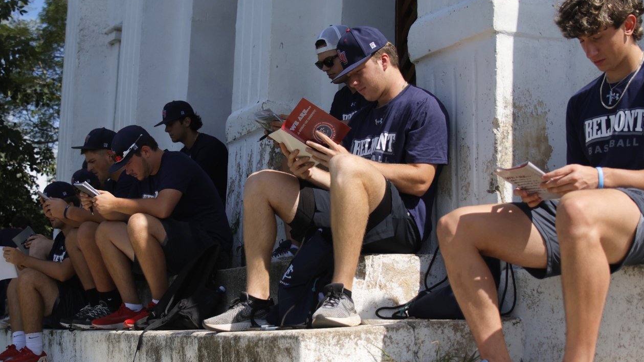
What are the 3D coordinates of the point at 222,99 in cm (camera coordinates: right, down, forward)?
(-90, -74, 699)

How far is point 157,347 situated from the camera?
3.69 meters

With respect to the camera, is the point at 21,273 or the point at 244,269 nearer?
the point at 244,269

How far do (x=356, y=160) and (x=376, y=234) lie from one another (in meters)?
0.39

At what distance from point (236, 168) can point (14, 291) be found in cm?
192

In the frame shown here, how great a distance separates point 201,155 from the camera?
5.93m

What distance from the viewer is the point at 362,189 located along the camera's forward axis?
3104mm

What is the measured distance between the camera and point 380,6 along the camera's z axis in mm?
5464

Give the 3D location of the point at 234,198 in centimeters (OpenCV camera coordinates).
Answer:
(-63, 12, 557)

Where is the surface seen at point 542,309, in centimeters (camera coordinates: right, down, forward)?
(84, 49, 304)

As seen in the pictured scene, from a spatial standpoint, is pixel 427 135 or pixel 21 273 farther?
pixel 21 273

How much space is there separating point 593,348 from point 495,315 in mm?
354

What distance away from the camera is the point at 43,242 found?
6.14 meters

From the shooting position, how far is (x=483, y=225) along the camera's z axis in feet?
9.13

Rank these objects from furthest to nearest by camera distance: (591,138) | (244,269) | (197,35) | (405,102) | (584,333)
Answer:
(197,35) → (244,269) → (405,102) → (591,138) → (584,333)

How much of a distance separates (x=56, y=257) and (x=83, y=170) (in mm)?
829

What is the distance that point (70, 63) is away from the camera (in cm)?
903

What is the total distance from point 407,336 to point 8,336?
457 centimetres

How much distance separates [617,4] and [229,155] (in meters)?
3.41

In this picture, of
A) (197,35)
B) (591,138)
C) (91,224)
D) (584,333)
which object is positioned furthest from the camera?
(197,35)

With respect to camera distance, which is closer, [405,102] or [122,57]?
[405,102]

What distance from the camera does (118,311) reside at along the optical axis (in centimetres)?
471

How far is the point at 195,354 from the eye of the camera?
3337 millimetres
